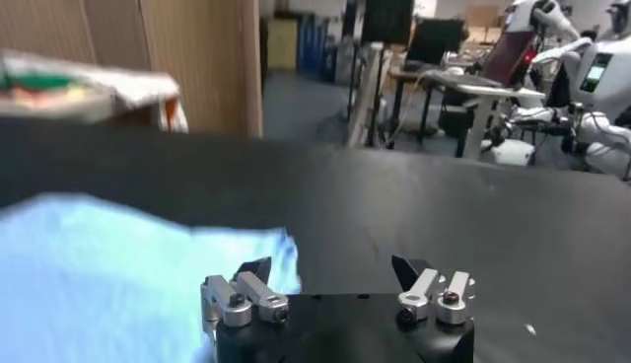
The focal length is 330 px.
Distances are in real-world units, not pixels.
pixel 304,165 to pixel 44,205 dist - 13.1 inches
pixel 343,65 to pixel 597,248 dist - 231.3 inches
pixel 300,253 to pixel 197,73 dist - 70.7 inches
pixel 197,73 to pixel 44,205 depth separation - 57.7 inches
